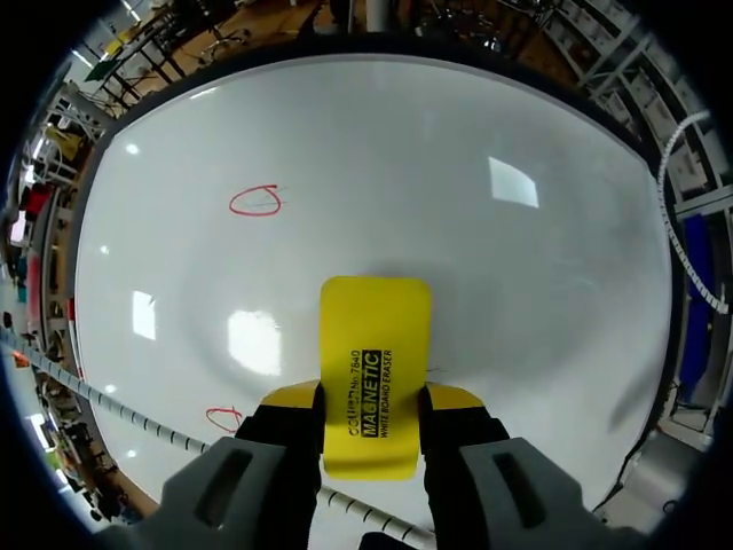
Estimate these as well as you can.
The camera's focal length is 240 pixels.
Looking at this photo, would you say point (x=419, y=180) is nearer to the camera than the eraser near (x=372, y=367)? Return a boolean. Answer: false
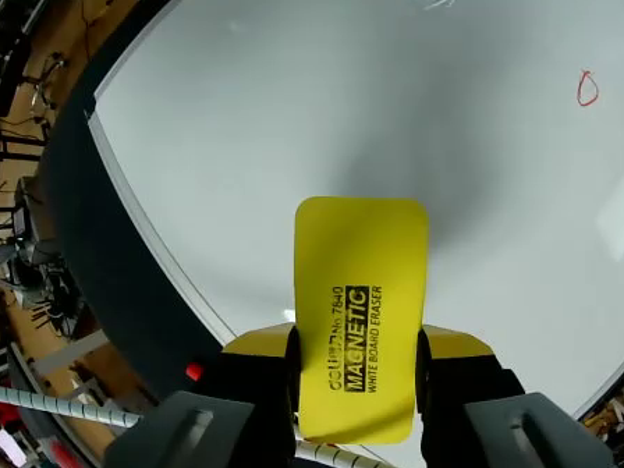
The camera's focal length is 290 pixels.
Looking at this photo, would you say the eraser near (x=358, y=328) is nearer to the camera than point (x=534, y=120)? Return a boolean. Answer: true
